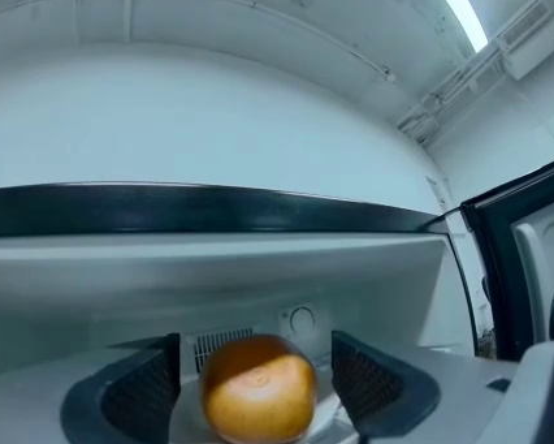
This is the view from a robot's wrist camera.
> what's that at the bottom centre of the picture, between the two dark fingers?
It's a round, orange-brown fruit, possibly an orange.
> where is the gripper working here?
inside an open fridge or freezer
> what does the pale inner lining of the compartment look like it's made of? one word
Plastic
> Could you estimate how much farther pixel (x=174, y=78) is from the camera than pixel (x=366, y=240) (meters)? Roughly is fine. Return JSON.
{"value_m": 0.94}
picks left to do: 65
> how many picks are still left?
65 picks
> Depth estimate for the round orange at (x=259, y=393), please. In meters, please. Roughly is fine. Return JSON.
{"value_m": 0.06}
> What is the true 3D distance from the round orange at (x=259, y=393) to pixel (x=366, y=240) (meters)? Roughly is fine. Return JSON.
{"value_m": 0.09}
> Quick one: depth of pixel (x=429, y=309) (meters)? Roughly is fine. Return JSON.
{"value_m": 0.18}
